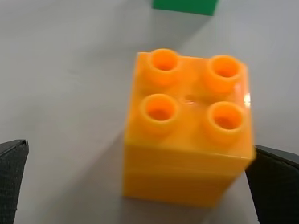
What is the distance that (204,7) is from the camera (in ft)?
0.526

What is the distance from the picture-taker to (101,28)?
156 mm

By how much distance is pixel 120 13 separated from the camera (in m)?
0.163

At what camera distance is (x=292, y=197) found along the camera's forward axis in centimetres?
7.8

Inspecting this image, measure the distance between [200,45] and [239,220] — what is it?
0.264 ft

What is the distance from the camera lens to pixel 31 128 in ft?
0.392

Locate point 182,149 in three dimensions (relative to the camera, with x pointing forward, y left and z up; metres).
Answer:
(0.076, -0.008, -0.009)

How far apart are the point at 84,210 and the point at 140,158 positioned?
34 mm

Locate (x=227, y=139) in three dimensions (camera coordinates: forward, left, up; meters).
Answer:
(0.075, -0.018, -0.006)

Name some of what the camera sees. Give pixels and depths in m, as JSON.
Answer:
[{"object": "yellow-orange cube", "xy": [189, 127], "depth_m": 0.080}]

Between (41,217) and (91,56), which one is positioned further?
(91,56)

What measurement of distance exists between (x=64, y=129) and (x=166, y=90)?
0.052m

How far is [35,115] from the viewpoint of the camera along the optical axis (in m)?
0.124

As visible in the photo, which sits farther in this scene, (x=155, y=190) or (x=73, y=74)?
(x=73, y=74)

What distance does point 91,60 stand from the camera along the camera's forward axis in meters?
0.143

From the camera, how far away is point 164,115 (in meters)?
0.082

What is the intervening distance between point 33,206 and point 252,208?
72 millimetres
